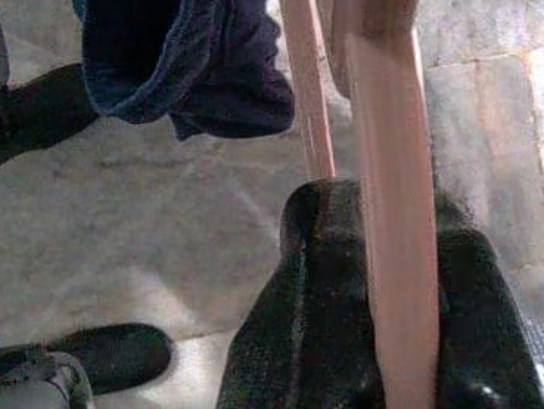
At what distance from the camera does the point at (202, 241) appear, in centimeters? approximately 69.1 cm
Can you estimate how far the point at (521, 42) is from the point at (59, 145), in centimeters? approximately 59.2 cm
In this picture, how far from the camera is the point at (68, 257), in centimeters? approximately 67.4 cm
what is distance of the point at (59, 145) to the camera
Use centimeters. approximately 68.9 cm
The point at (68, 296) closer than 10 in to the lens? no
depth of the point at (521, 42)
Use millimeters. approximately 764 mm
